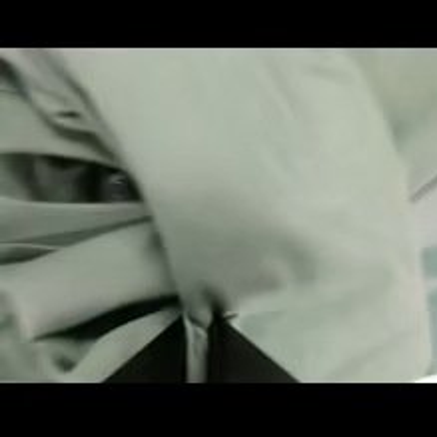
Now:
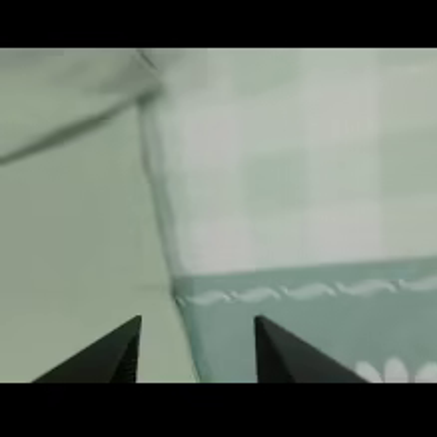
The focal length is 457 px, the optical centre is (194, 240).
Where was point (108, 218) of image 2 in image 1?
out of view
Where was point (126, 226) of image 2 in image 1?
out of view
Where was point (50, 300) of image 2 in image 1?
out of view
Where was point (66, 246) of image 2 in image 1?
out of view
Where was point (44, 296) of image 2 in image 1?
out of view
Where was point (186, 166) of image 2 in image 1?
out of view
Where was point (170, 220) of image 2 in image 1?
out of view
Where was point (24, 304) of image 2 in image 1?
out of view
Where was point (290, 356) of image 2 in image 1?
on the gripper
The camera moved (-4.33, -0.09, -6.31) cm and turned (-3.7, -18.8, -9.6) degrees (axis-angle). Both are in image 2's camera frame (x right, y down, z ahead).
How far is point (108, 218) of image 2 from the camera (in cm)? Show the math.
Match in image 1: out of view, so can't triangulate
Depth by eye ≈ 36.1 cm
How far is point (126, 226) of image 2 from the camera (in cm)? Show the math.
Match in image 1: out of view, so can't triangulate
Depth by eye ≈ 35.7 cm
